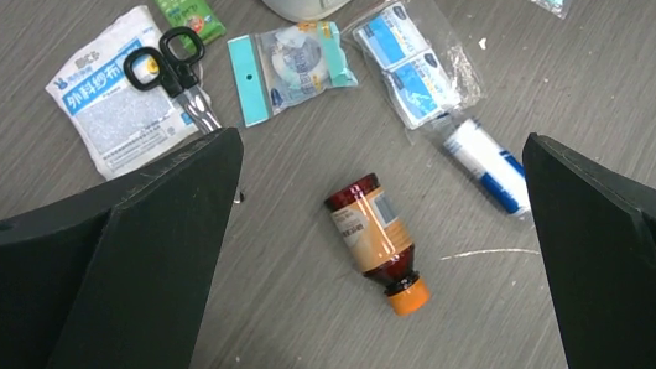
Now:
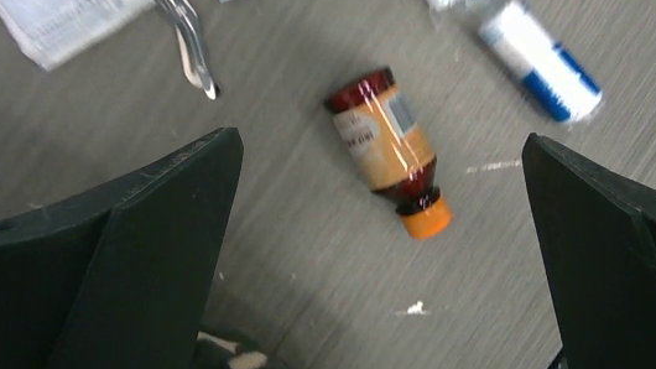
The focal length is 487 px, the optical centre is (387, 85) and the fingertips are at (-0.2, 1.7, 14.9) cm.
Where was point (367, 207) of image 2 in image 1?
[362, 292]
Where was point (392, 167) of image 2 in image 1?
[378, 252]
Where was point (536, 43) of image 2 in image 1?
[488, 151]
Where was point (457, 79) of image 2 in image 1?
[430, 183]
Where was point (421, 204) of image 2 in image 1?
[403, 284]
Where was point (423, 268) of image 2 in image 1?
[411, 348]
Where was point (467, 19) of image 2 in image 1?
[435, 135]
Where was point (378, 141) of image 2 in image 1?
[366, 231]
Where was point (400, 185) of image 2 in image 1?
[385, 266]
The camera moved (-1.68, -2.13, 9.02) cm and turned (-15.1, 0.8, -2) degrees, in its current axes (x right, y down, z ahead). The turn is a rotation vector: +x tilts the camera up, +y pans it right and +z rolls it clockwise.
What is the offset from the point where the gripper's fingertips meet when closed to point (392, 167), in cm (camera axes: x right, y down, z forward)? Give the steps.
In image 1: (378, 252)
Lens distortion: small
With the camera's turn undone = (378, 252) rotated by (15.1, -0.8, 2) degrees = (368, 117)
Parallax in y = 117 - 167 = -50 px
Pixels from centre = 117 - 85 = 32 px
Depth = (focal length * move down - pixels from centre * move ahead) / parallax = (487 * (-2.13) - 32 * 9.02) / (-50) = (-1037.31 - 288.64) / (-50) = -1325.95 / (-50) = 26.5 cm
Right of the camera = (x - centre x) * depth / focal length = (392 - 387) * 26.5 / 487 = 0.3 cm
Down from the camera = (y - centre y) * depth / focal length = (167 - 85) * 26.5 / 487 = 4.5 cm
Offset = (right, down, depth) - fingertips = (0.3, 4.5, 26.5) - (-0.2, 1.7, 14.9) = (0.5, 2.8, 11.6) cm
Between the fingers? no
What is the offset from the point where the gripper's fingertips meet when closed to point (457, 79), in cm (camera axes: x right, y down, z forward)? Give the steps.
In image 1: (430, 183)
Lens distortion: small
With the camera's turn undone = (430, 183) rotated by (15.1, -0.8, 2) degrees = (421, 55)
Parallax in x = 421 - 457 = -36 px
Pixels from centre = 421 - 387 = 34 px
Depth = (focal length * move right - pixels from centre * move ahead) / parallax = (487 * (-1.68) - 34 * 9.02) / (-36) = (-818.16 - 306.68) / (-36) = -1124.84 / (-36) = 31.2 cm
Right of the camera = (x - centre x) * depth / focal length = (457 - 387) * 31.2 / 487 = 4.5 cm
Down from the camera = (y - centre y) * depth / focal length = (79 - 85) * 31.2 / 487 = -0.4 cm
Offset = (right, down, depth) - fingertips = (4.5, -0.4, 31.2) - (-0.2, 1.7, 14.9) = (4.7, -2.1, 16.3) cm
Between the fingers? no
